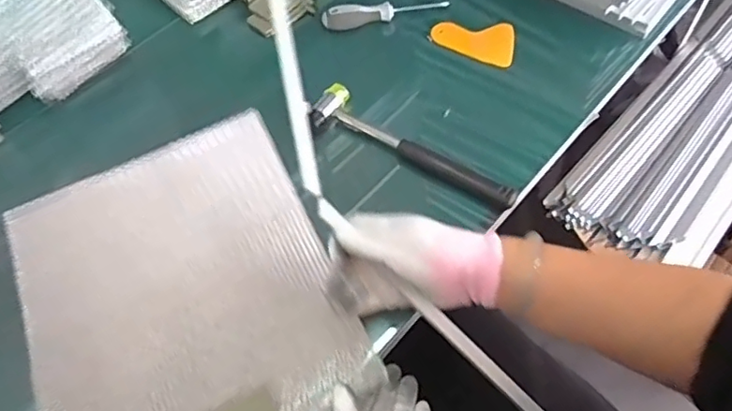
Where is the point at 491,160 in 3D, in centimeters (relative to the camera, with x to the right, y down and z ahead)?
(22.9, -8.4, 104.2)

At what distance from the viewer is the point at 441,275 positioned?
17.97 inches

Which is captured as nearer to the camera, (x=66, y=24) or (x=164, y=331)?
(x=164, y=331)

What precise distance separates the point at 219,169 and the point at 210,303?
146 millimetres

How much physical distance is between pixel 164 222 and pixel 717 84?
761 mm

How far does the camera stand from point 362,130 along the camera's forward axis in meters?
0.63

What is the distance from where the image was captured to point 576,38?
2.400 feet

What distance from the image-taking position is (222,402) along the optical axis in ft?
1.66

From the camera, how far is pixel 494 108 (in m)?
0.94

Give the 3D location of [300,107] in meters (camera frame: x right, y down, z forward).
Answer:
(-0.058, -0.089, 0.517)

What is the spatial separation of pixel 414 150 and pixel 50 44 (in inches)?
15.58

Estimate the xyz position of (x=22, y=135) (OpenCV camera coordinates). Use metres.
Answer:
(-0.418, -0.088, 0.723)

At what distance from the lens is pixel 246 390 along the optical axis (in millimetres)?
514

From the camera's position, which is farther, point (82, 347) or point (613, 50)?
point (613, 50)

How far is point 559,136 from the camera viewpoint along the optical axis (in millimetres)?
883

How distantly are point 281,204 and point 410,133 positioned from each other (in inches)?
20.63

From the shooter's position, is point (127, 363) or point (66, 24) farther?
point (66, 24)

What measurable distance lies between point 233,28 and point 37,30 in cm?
23.6

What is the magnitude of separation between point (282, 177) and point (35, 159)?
347 mm

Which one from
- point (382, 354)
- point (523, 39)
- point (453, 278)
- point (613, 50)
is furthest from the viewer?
point (523, 39)

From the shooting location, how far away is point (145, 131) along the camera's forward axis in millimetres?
773

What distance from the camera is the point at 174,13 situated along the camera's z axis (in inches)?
30.10

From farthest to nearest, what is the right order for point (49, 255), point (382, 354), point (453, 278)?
point (49, 255)
point (382, 354)
point (453, 278)
